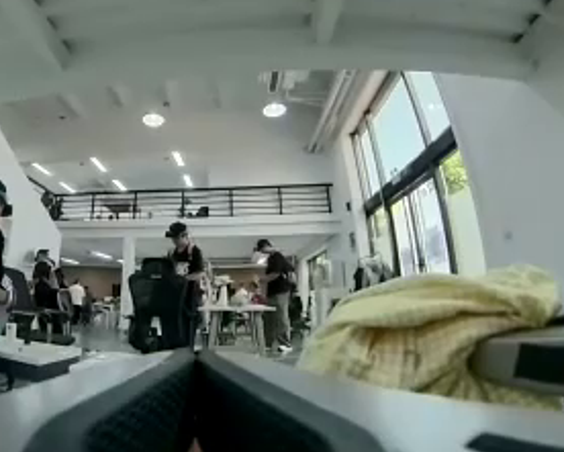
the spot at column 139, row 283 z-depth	2.475 m
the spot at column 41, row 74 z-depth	1.719 m
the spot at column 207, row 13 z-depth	1.780 m
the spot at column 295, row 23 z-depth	2.004 m
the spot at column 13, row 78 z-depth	1.676 m
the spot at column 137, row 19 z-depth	1.686 m
